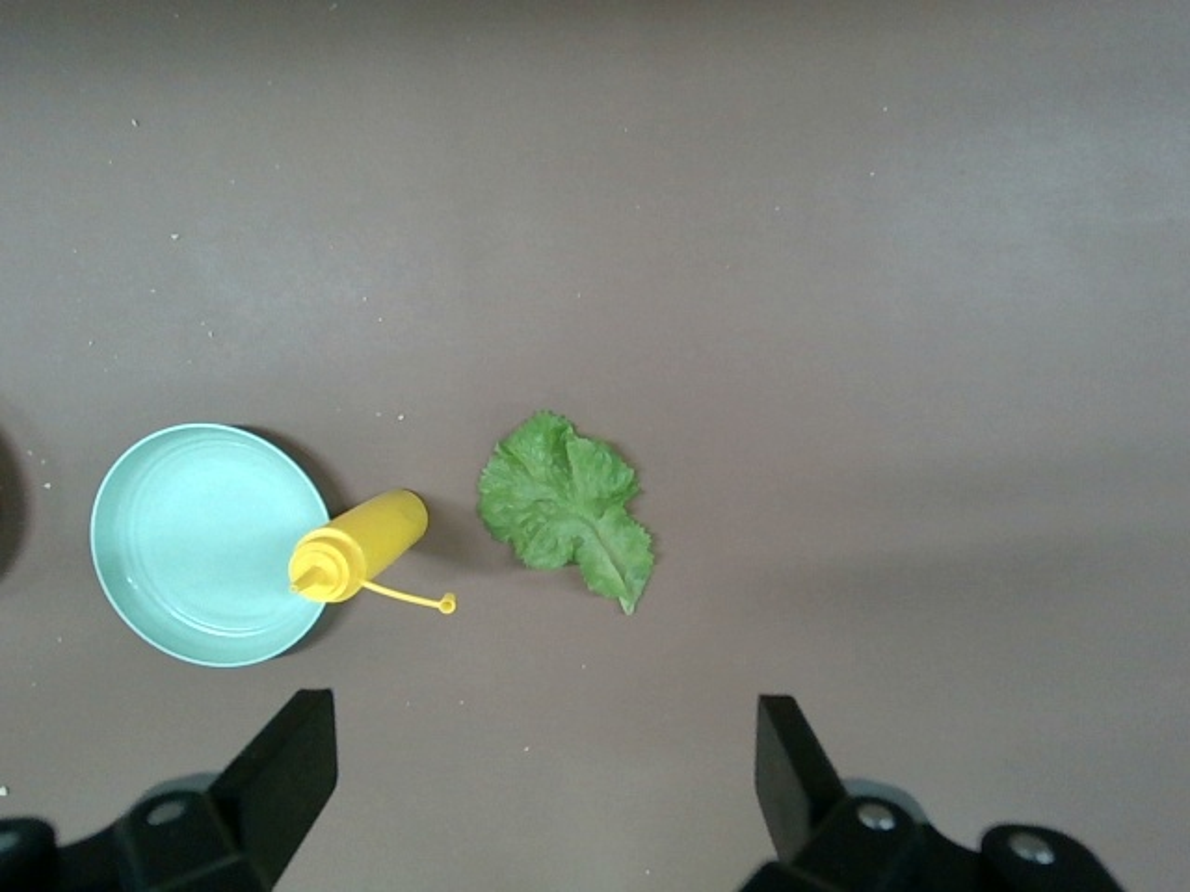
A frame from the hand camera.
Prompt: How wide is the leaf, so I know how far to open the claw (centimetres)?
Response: 14.2 cm

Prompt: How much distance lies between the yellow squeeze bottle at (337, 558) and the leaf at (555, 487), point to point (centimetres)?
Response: 18.0 cm

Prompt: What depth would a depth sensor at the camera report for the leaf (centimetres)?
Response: 55.6 cm

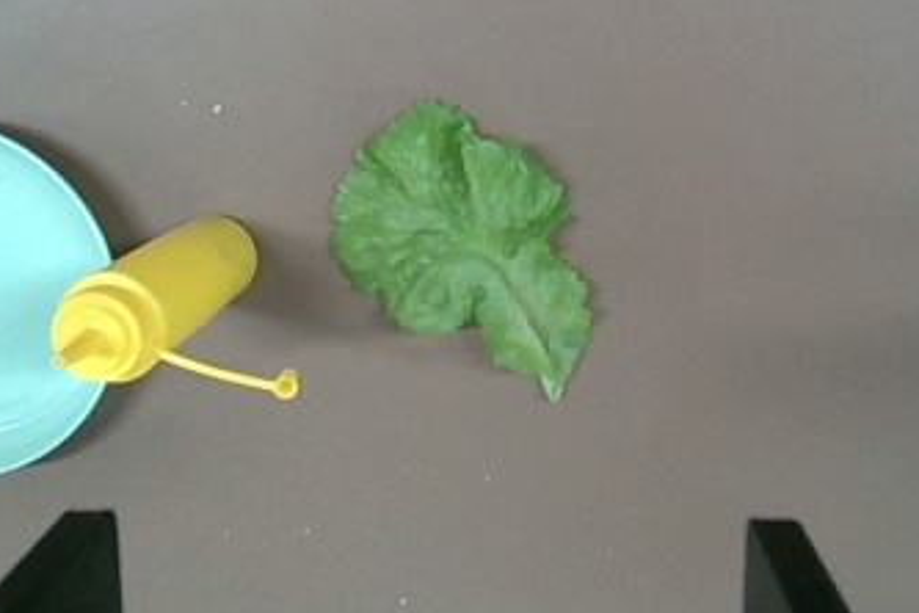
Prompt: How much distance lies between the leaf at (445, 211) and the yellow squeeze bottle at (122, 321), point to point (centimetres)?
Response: 18.1 cm

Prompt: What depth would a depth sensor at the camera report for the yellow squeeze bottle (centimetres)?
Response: 42.9 cm

